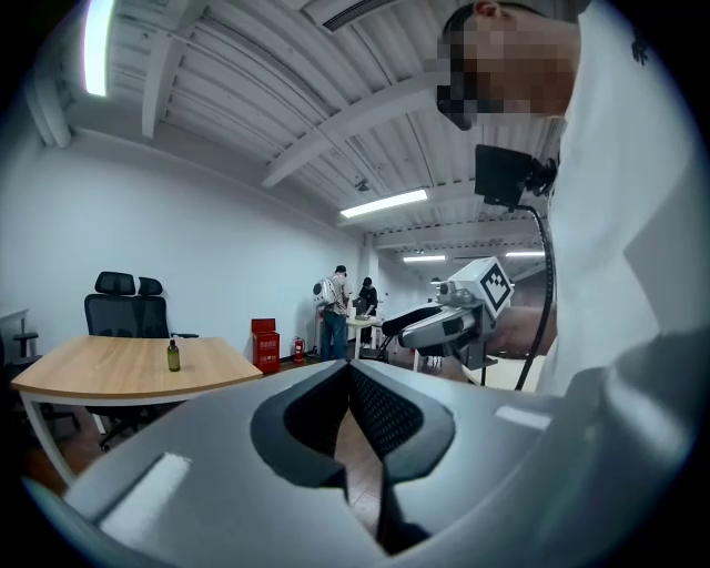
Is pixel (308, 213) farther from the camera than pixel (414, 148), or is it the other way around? Pixel (308, 213).
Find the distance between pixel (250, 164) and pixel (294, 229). 0.92 meters.
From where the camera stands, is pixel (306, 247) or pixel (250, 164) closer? Pixel (250, 164).
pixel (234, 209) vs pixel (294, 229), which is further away Pixel (294, 229).
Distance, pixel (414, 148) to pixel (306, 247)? 1.71 meters.
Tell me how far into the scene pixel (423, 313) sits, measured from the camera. 0.25 meters.
